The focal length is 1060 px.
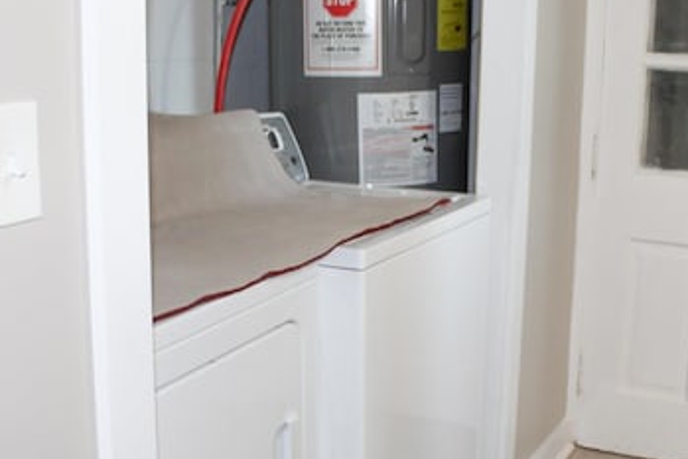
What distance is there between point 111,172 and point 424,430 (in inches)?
47.8

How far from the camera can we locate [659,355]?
9.64ft

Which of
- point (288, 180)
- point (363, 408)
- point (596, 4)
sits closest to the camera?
point (363, 408)

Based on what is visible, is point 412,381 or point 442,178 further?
point 442,178

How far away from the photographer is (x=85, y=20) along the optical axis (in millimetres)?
1082

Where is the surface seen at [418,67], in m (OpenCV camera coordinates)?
(0.19, -0.41, 2.67)

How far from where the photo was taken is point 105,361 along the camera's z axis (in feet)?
3.82

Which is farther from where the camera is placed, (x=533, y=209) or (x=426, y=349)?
(x=533, y=209)

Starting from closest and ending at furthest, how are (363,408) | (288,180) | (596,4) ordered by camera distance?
(363,408) → (288,180) → (596,4)

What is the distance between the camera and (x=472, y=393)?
240cm

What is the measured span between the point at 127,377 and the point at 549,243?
1.71 m

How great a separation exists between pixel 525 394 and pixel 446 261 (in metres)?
0.64

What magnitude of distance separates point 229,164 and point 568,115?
3.26 ft

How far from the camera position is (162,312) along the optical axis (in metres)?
1.42

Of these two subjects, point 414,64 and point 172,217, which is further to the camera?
point 414,64

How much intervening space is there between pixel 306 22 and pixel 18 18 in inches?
66.4

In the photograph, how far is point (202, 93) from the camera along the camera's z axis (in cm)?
309

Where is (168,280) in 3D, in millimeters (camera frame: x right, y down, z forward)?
(-263, 77, 1579)

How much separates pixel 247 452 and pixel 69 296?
628mm

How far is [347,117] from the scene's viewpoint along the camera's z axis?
2643 millimetres

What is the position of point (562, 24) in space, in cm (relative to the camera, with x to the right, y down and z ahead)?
(54, -51, 263)

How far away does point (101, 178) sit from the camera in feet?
3.66

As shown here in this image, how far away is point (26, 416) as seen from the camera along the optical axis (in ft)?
3.53
